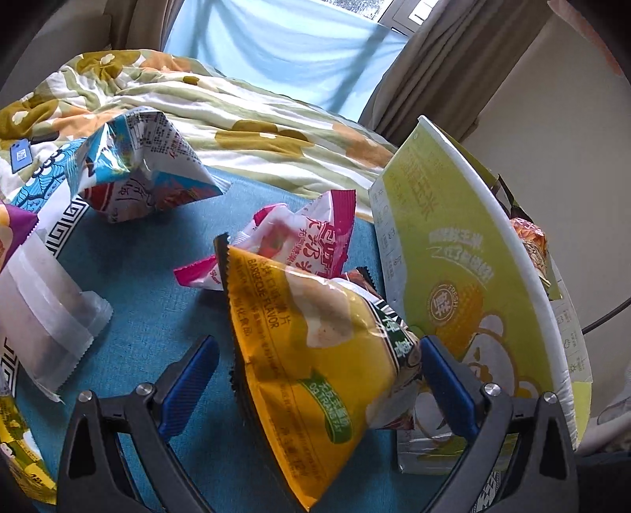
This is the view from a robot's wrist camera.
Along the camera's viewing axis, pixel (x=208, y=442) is 9 cm out.
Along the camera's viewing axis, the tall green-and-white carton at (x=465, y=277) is 12 cm out.
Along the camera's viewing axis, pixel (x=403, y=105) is 96 cm out.
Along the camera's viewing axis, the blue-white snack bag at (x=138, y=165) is 10 cm out.
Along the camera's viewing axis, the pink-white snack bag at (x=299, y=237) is 13 cm out.
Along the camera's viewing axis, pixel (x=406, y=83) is 85 cm out.
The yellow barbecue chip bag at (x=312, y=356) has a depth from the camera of 8 cm.
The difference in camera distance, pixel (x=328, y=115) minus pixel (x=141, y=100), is 38 cm.
